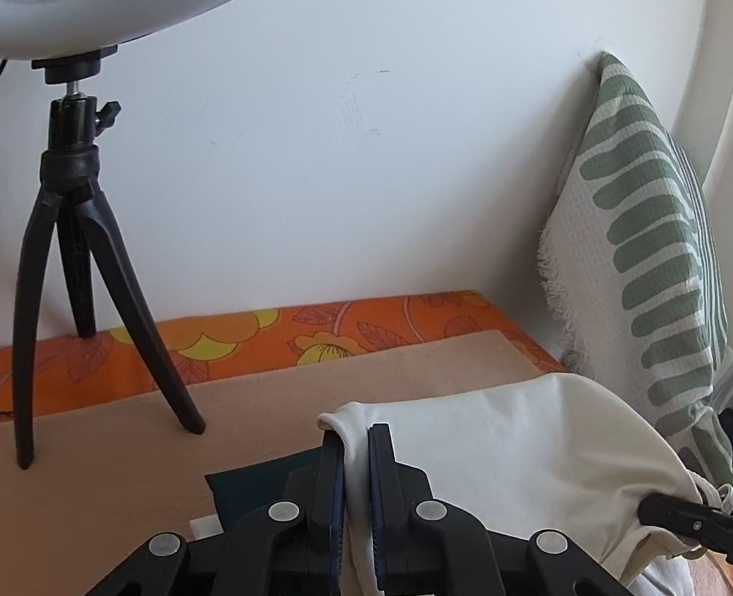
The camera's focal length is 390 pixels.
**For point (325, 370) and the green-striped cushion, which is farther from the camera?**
green-striped cushion

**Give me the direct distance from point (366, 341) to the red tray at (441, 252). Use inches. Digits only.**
Red tray not visible.

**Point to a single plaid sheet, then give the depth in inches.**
Not in view.

